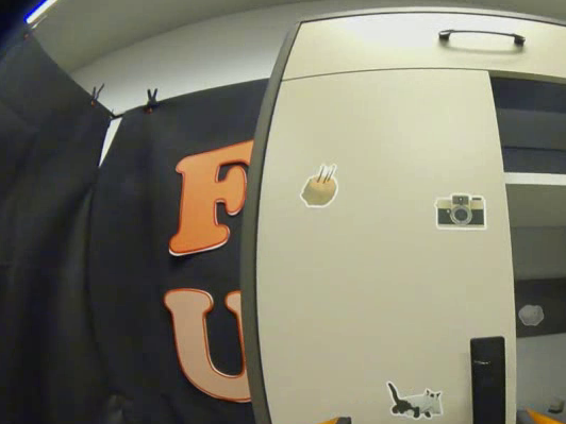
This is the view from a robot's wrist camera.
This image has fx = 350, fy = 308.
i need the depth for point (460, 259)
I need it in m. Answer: approx. 0.263 metres
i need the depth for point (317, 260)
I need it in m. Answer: approx. 0.313 metres
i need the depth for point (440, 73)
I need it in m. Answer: approx. 0.341 metres
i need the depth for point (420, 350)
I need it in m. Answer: approx. 0.251 metres
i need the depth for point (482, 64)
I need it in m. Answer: approx. 0.328 metres
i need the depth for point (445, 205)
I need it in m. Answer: approx. 0.284 metres
